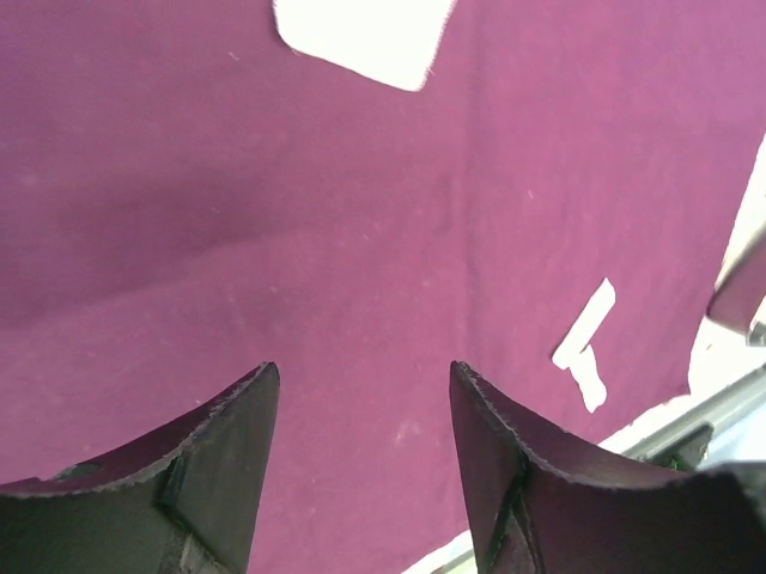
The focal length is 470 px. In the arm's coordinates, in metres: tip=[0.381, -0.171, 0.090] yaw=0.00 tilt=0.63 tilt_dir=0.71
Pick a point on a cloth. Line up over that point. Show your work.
Cloth: at (228, 203)
Where the gripper would land: (289, 282)
Gap right in the image ≈ -0.022 m
Gap up in the image ≈ 0.038 m
Image right, in the arm's axes = (cos(yaw), sin(yaw)) = (cos(0.00), sin(0.00)) = (1.000, 0.000)
Image up, in the arm's axes = (-sin(yaw), cos(yaw)) = (0.000, 1.000)
Move = gap right * image right + gap up * image up = -0.022 * (1.000, 0.000) + 0.038 * (0.000, 1.000) = (-0.022, 0.038) m
Target = tip + move = (0.381, -0.171) + (-0.022, 0.038) = (0.359, -0.133) m
Distance to move = sqrt((-0.022)^2 + 0.038^2) = 0.044 m
Lined up before the move (within 0.02 m)? 0.044 >= 0.02, so no
